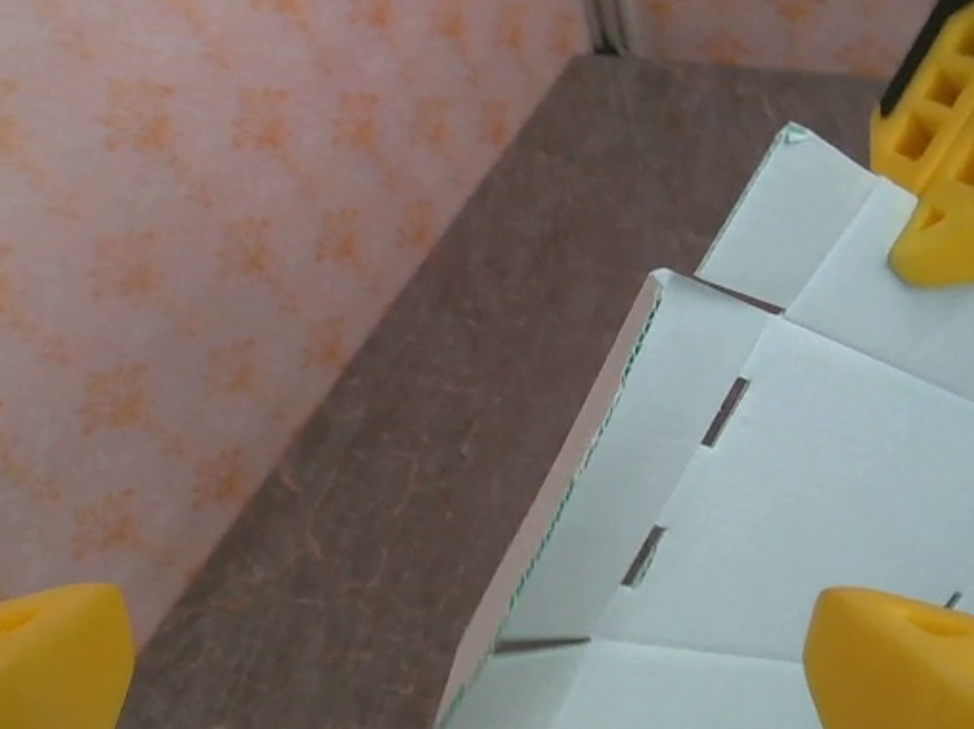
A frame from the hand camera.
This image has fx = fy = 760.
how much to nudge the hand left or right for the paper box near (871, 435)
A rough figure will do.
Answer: Roughly 114 mm right.
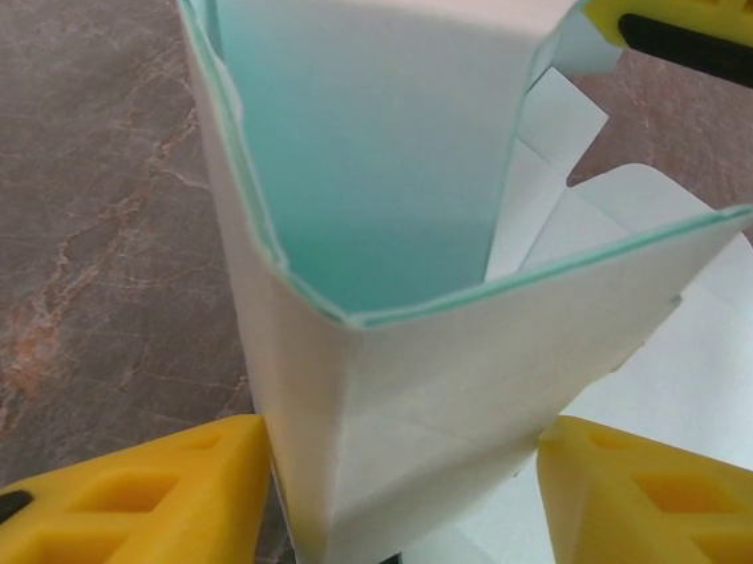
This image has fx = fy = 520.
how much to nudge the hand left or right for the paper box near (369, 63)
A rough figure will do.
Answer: Roughly 4 mm left.
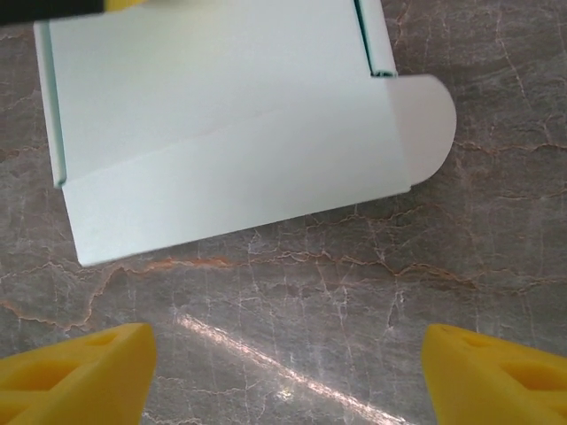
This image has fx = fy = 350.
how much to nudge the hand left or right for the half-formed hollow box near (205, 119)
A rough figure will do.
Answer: Roughly 32 mm left.
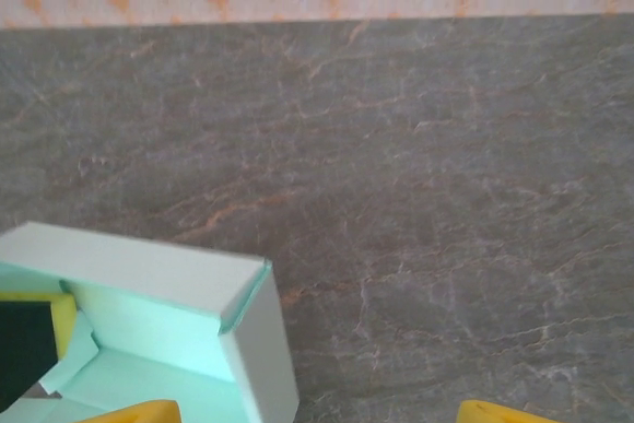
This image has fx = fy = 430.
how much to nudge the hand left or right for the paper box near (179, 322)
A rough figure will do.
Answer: Roughly 77 mm left.
